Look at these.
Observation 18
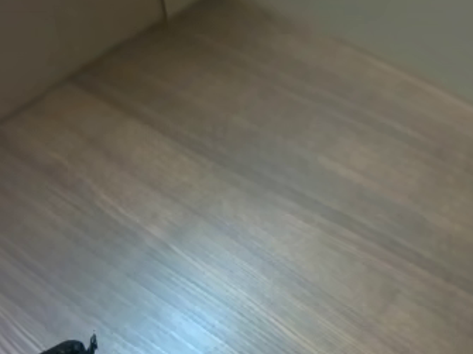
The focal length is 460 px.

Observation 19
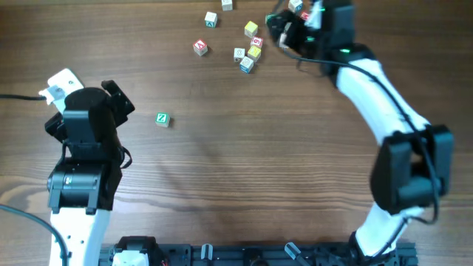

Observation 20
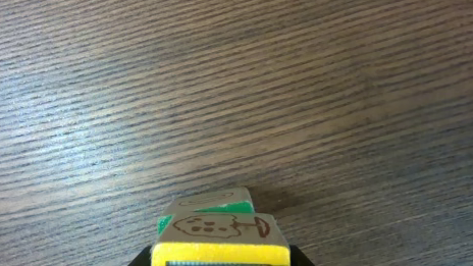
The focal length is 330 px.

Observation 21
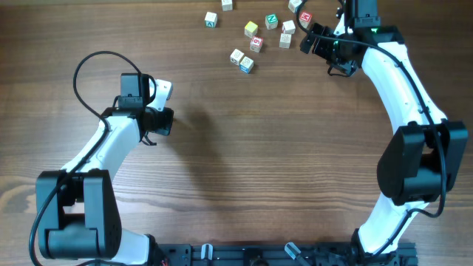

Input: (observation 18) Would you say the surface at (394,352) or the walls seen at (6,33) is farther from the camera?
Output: The walls seen at (6,33)
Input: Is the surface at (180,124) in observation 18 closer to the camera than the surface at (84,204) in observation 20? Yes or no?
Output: No
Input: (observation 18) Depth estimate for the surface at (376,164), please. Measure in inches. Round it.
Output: 19 inches
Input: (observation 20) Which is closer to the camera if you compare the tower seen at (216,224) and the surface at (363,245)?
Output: The tower seen at (216,224)
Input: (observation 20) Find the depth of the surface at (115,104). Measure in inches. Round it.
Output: 5 inches
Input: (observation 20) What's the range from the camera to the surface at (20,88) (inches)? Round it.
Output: 5 inches
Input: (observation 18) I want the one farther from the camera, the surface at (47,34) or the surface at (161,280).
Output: The surface at (47,34)
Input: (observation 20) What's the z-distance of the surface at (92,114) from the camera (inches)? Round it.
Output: 5 inches
